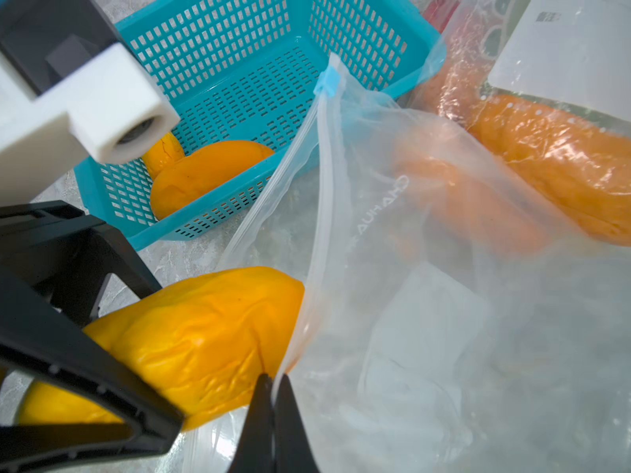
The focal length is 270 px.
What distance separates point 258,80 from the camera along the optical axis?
0.39m

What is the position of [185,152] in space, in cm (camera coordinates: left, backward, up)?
(18.5, -35.2, 11.1)

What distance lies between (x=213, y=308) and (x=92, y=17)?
0.316 feet

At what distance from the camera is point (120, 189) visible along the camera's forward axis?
0.26 m

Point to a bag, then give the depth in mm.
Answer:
(570, 184), 225 mm

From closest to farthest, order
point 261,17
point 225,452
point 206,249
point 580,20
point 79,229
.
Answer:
point 79,229, point 580,20, point 225,452, point 206,249, point 261,17

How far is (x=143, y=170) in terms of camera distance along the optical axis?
315 millimetres

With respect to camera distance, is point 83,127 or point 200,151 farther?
point 200,151

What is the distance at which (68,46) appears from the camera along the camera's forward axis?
0.07 m

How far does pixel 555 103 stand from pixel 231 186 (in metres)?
0.25

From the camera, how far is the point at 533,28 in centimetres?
21.8

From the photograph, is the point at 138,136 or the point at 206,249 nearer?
the point at 138,136

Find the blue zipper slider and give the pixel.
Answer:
(328, 82)

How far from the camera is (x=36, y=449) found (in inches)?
2.66

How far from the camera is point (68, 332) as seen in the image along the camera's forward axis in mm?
68

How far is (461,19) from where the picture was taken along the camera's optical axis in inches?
9.56

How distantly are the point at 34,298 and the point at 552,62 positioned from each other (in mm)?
321

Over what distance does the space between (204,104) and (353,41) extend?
0.721ft

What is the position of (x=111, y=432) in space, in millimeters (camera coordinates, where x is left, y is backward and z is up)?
(65, -76, -59)
